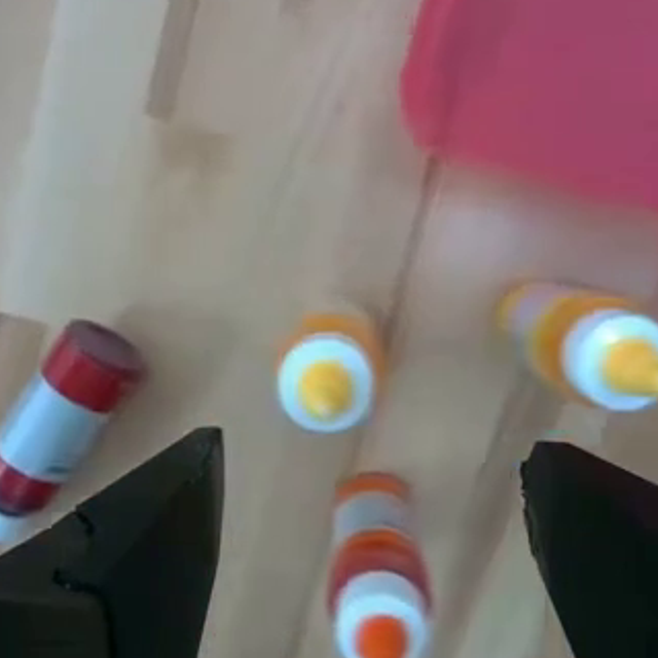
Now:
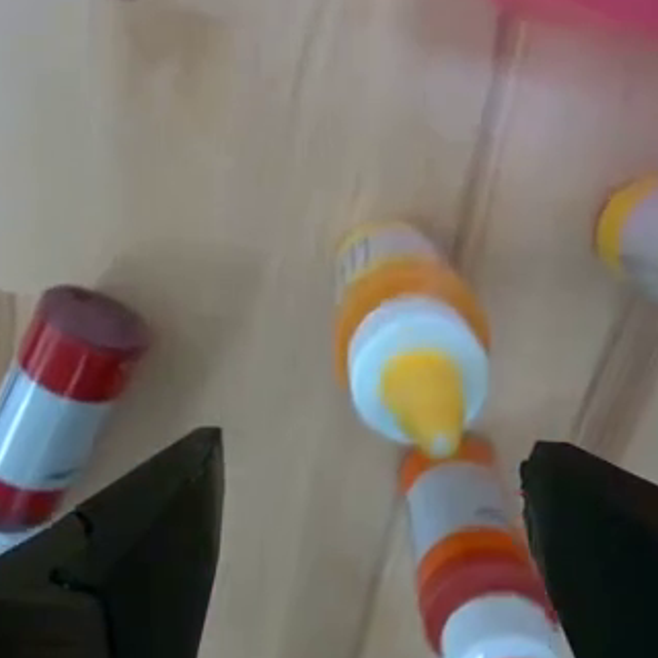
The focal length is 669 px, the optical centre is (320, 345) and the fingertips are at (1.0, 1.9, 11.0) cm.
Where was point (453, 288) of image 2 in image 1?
[380, 350]
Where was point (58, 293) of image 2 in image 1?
[80, 324]
